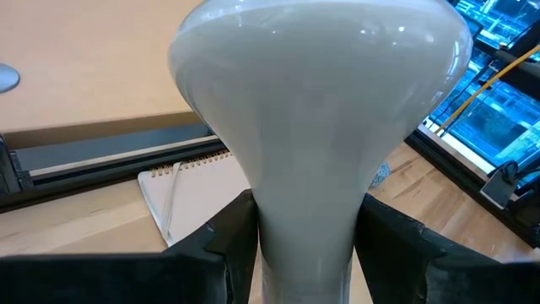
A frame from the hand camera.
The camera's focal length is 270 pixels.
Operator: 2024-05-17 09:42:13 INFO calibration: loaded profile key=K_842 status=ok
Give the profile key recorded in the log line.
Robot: K_842
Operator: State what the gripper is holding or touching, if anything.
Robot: The gripper is holding a glossy white object with a narrow neck and a wide, flared top.
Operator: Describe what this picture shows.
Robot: A dark two-fingered gripper is around a glossy white object that flares out at the top, above a wooden surface with a spiral notepad, dark rails and a bright blue area at the upper right.
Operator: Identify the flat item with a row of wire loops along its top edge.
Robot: It is a spiral-bound notepad.
Operator: Could you estimate how far the spiral notepad at [190, 198] is from the camera? A rough figure will do.
Robot: From where the picture was taken, the spiral notepad at [190, 198] is about 310mm away.
